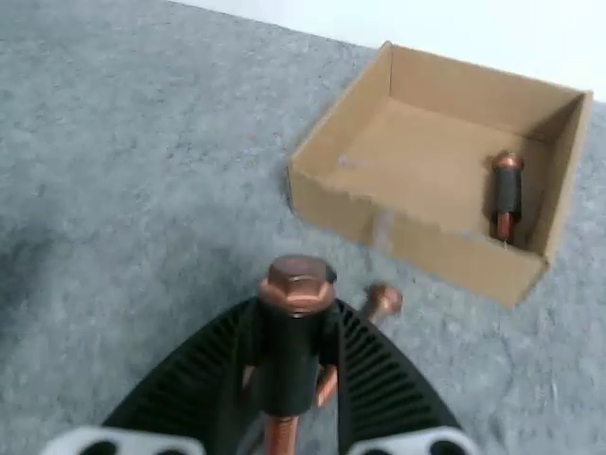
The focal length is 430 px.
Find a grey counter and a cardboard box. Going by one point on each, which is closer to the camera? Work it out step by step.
Grey counter: pixel (143, 142), depth ≈ 35.0 cm
Cardboard box: pixel (417, 238), depth ≈ 24.2 cm
Depths: 24.2 < 35.0
Answer: cardboard box
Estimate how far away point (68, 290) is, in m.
0.269
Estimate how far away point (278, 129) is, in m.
0.355
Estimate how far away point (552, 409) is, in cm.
21.5
